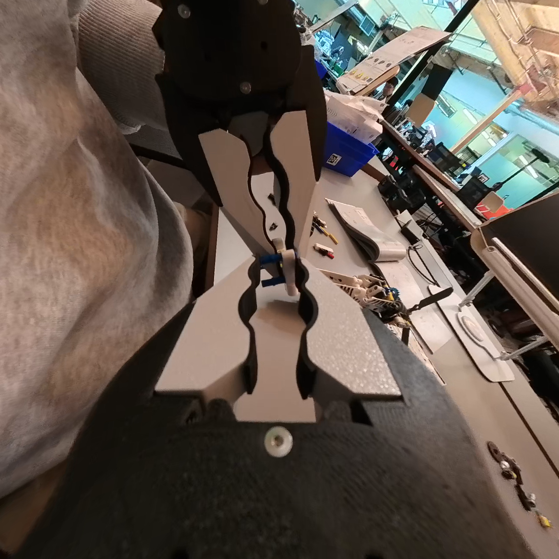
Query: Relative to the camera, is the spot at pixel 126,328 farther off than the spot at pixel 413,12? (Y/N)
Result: N
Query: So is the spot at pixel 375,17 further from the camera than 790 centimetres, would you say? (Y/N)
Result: N
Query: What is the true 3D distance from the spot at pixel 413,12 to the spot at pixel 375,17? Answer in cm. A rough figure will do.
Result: 69
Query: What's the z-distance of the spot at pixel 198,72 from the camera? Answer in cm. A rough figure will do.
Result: 12
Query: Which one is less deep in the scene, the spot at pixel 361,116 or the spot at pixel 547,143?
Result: spot at pixel 361,116
